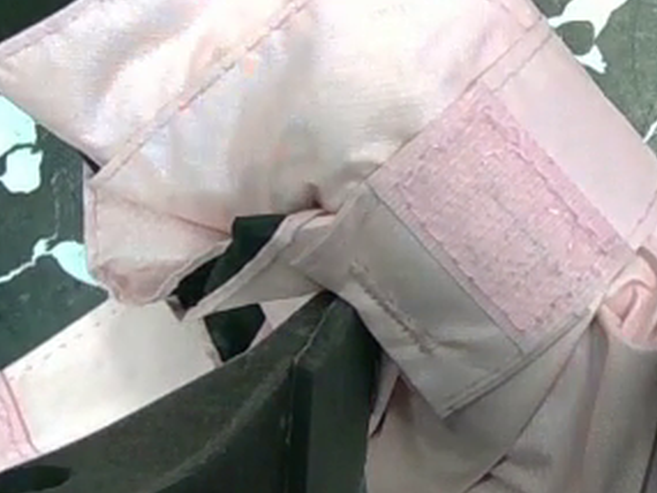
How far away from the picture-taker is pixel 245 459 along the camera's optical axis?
0.090 metres

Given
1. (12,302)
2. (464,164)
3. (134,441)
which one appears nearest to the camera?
(134,441)

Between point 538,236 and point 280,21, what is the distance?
0.040 m

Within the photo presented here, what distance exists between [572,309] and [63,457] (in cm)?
5.9

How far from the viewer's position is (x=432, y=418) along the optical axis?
5.28 inches

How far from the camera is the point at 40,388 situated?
0.194m

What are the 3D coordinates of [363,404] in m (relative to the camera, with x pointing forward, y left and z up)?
(0.136, -0.005, -0.021)

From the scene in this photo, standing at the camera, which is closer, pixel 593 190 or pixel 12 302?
pixel 593 190

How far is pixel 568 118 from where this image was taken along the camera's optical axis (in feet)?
0.404

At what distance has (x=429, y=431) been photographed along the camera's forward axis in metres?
0.136

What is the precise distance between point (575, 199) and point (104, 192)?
6.2 centimetres

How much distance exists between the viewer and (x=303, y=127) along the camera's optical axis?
12.3 cm

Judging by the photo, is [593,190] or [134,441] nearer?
[134,441]

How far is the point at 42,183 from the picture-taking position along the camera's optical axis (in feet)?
0.635

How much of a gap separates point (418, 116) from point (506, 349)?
0.100 feet

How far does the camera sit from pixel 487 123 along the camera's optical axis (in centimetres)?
12.0

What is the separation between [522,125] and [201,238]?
45mm

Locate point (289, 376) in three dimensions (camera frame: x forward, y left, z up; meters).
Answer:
(0.107, 0.003, -0.013)

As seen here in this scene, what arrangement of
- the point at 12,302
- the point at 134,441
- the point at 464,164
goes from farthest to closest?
the point at 12,302 > the point at 464,164 > the point at 134,441

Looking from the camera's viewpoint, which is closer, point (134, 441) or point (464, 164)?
point (134, 441)

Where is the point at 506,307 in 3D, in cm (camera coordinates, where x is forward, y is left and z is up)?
(12.1, -2.2, -0.8)

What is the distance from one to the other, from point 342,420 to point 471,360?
1.7 centimetres

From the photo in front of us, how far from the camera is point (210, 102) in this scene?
0.422ft
